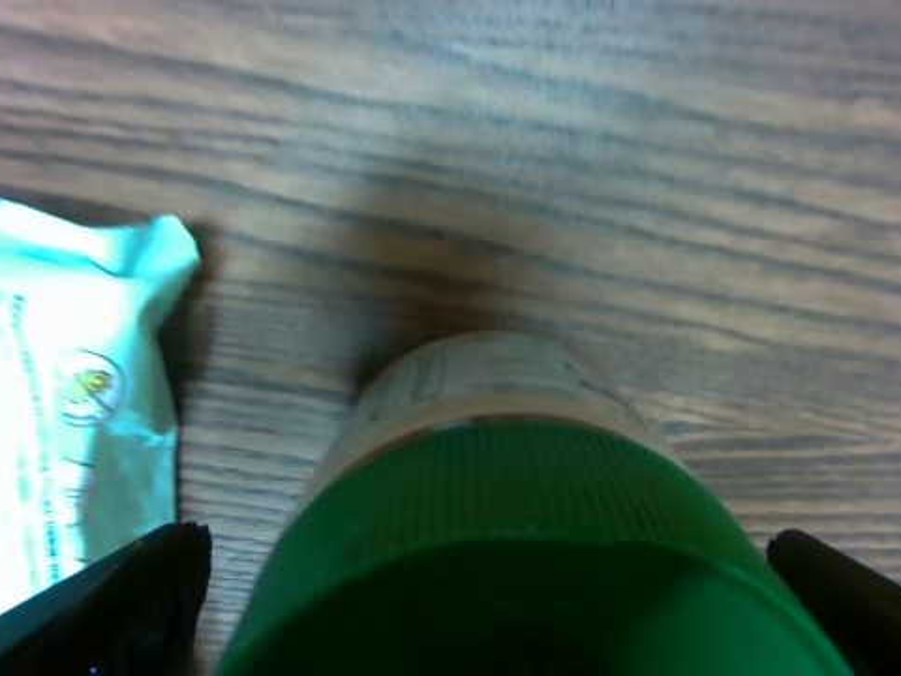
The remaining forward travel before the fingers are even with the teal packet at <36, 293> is 0.02 meters.
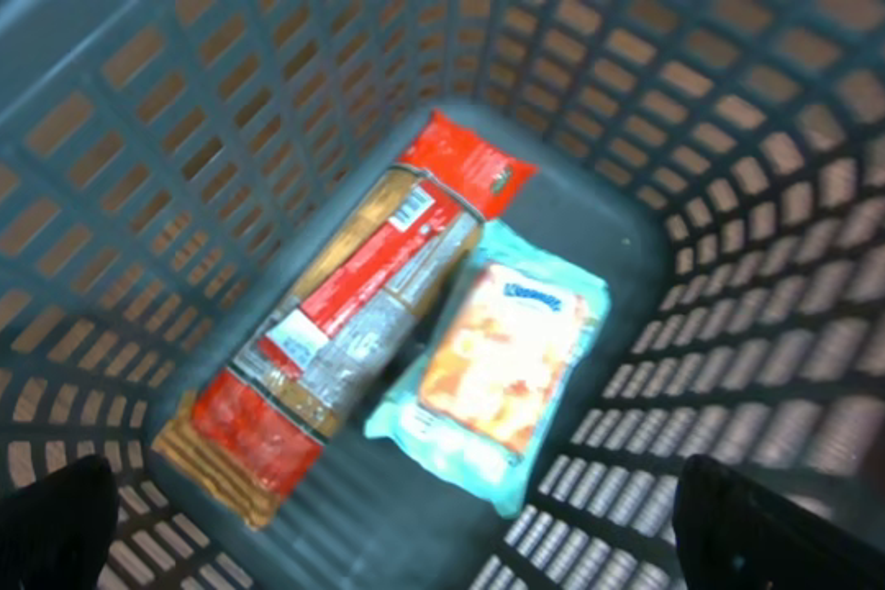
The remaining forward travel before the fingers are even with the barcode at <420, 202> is 0.28 meters.
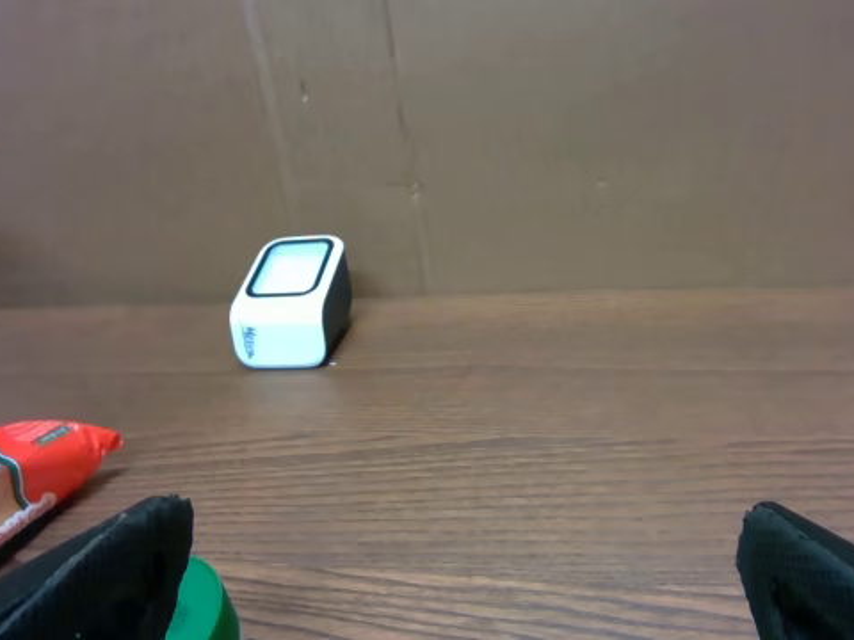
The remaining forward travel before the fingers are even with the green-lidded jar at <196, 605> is 0.07 meters.
